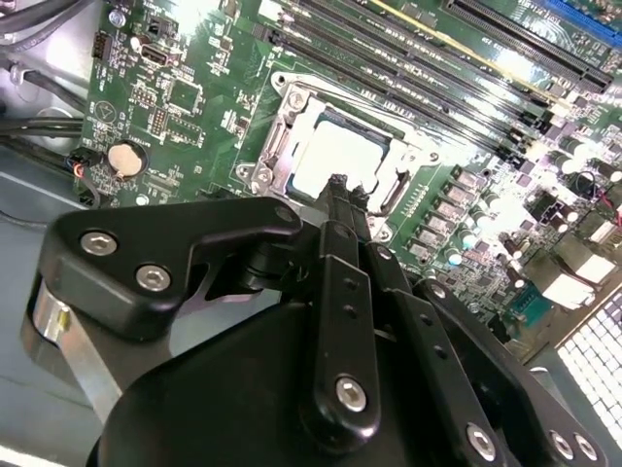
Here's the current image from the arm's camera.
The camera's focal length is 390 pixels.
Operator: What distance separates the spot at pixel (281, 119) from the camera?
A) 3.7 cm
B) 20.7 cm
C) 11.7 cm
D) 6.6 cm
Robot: B
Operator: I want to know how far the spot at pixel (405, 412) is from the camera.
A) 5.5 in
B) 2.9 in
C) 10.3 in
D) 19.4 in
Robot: B
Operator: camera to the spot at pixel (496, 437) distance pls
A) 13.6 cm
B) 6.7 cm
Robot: B
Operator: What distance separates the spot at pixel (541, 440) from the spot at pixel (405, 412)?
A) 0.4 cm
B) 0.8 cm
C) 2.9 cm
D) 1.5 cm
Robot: C
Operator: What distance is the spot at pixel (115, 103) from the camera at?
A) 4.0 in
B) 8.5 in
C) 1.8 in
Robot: B
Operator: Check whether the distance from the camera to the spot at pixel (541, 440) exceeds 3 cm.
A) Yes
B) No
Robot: A
